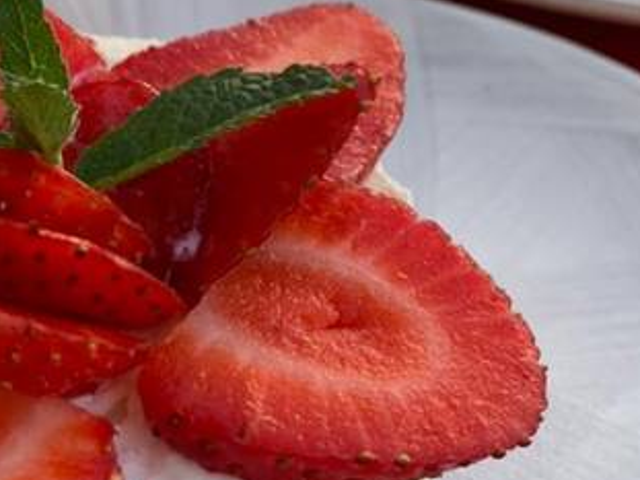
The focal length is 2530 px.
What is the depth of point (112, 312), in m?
0.271
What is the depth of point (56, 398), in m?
0.271
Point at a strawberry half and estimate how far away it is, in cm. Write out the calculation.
Location: (348, 357)
Edges: (138, 378), (529, 336)
Size in the image = sqrt((529 - 138)**2 + (378 - 336)**2) = 393 px
Real size ~ 4.3 cm
Depth = focal length * real size / size in the image = 2530 * 4.3 / 393 = 27.7 cm
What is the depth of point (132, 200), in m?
0.285
